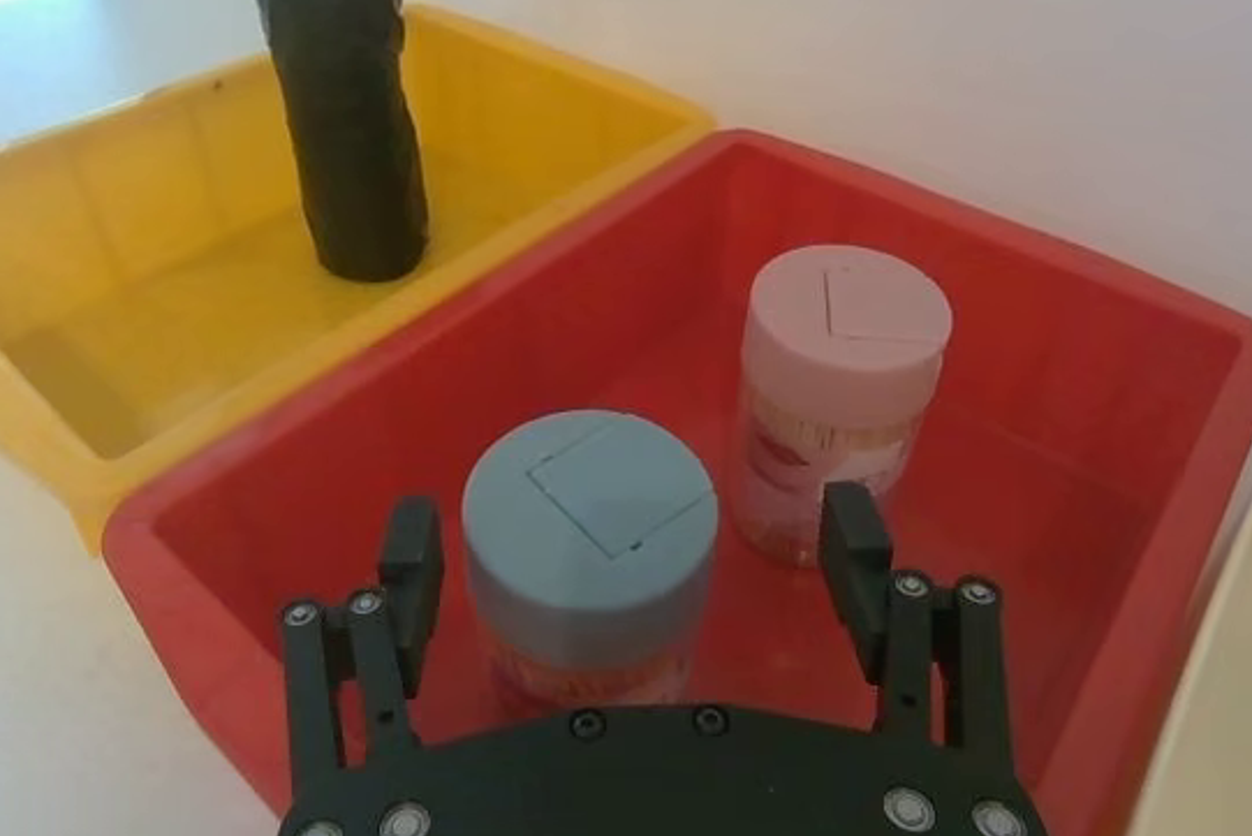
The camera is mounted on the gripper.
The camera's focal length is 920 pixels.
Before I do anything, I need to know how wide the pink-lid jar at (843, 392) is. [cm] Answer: 4.5 cm
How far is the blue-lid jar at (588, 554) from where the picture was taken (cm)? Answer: 16.7 cm
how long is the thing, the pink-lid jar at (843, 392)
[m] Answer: 0.089 m
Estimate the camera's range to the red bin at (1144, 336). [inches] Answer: 10.0 in
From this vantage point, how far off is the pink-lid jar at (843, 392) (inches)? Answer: 8.4 in
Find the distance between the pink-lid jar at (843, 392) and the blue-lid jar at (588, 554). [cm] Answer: 8.0 cm
